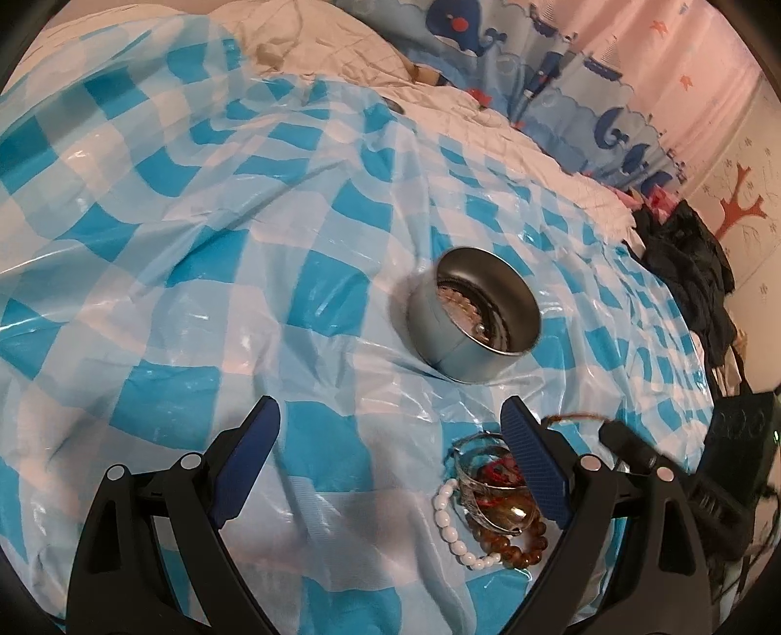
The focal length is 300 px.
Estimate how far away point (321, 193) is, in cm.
23.7
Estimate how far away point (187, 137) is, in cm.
22.9
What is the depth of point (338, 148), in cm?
28.4
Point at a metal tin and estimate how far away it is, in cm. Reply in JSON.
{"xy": [473, 314], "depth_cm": 25.2}
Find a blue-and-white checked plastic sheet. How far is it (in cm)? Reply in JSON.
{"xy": [213, 237], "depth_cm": 18.4}
